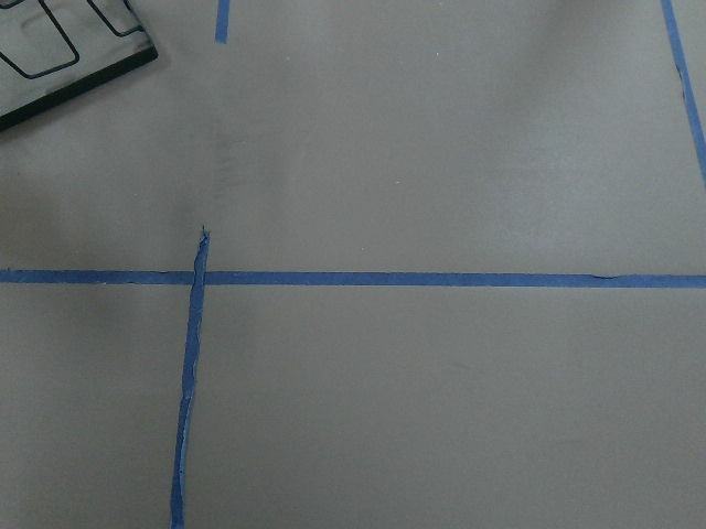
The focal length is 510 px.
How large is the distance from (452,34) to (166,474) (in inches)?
16.25

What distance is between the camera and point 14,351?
35.5 cm

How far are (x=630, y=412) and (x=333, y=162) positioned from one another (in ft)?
0.930

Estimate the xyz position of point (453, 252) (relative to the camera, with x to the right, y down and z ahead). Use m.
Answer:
(0.076, -0.011, 0.388)

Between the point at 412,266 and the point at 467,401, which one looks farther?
the point at 412,266

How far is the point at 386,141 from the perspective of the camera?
0.413 meters

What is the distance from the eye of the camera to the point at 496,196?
403 millimetres

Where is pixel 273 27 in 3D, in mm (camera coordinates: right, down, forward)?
(-69, -207, 441)

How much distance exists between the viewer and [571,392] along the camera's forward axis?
0.361 meters

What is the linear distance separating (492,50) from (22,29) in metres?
0.400

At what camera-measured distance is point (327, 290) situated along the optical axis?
37.6cm

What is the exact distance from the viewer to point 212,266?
0.378 metres

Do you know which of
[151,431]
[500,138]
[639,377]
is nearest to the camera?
[151,431]

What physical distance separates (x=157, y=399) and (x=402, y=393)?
0.550 feet

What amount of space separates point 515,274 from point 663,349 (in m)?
0.118

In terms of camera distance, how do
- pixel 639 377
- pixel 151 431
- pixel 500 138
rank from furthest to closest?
pixel 500 138, pixel 639 377, pixel 151 431

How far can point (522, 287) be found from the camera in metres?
0.382

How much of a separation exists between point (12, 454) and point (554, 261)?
0.401m

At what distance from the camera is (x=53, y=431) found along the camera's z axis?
34.1 centimetres

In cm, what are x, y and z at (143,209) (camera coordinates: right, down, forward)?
(-15.9, -4.4, 38.9)

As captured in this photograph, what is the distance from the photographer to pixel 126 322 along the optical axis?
1.194ft

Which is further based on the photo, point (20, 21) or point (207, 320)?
point (20, 21)

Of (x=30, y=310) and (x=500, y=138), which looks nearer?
(x=30, y=310)
